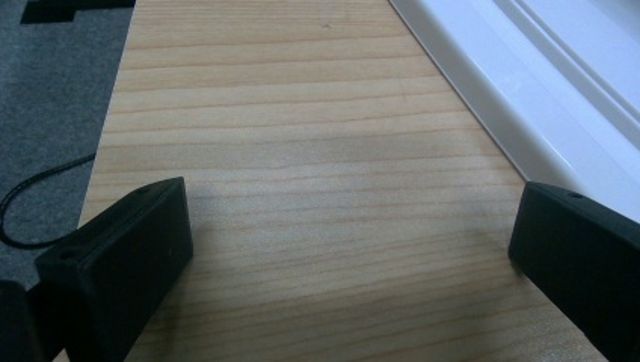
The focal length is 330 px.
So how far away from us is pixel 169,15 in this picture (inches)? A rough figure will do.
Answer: 5
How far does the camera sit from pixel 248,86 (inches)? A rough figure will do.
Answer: 5
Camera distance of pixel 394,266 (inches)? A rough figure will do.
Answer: 4
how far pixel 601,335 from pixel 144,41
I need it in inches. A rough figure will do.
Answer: 6
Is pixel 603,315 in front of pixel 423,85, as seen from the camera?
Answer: Yes
